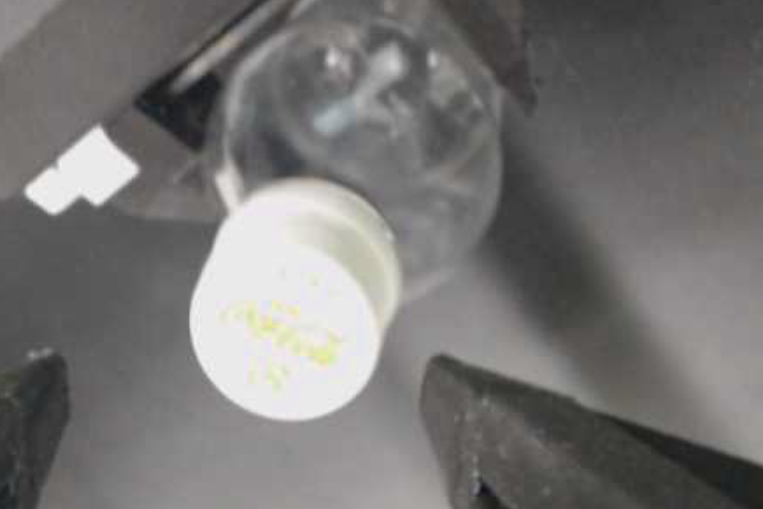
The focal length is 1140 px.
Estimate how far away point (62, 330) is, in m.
0.429
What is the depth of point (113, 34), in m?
0.170
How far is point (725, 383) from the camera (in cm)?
38.0
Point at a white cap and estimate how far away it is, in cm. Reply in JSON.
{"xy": [297, 297], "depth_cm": 18.1}
